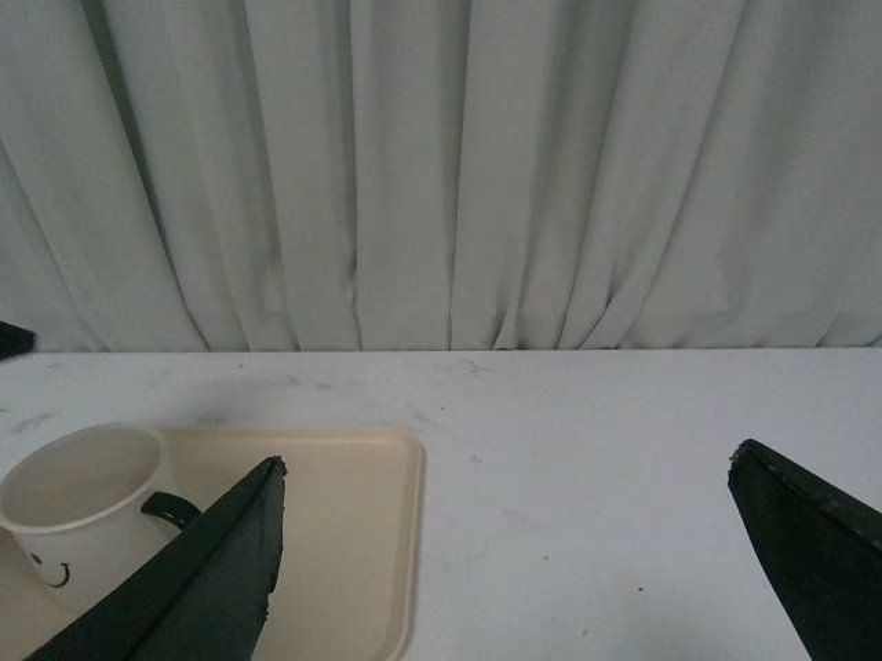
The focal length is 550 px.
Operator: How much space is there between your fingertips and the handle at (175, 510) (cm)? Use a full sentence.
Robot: The distance from the fingertips to the handle at (175, 510) is 29.7 cm.
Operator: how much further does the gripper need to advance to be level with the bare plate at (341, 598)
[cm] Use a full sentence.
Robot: The approach-axis offset between the TCP and the bare plate is 14.7 cm.
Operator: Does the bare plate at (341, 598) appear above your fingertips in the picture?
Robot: No.
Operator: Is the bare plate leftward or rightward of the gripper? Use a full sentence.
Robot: Relative to the gripper, the bare plate is on the left.
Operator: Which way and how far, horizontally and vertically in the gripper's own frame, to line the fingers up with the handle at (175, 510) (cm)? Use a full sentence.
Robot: The sideways and vertical offset from the gripper's axis to the handle at (175, 510) is 17.0 cm to the left and 18.7 cm down.
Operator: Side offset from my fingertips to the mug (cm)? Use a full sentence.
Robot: The lateral move that lines the hand up with the mug is 19.6 cm to the left.
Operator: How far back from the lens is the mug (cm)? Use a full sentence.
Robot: Along the camera's viewing axis, the mug is 31.5 cm out.
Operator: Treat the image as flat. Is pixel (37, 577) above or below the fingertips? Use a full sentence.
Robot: Pixel (37, 577) appears below the fingertips in the image.
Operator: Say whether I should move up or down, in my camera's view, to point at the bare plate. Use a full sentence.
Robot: In the wrist camera image, pointing straight at the bare plate requires the gripper to move down.
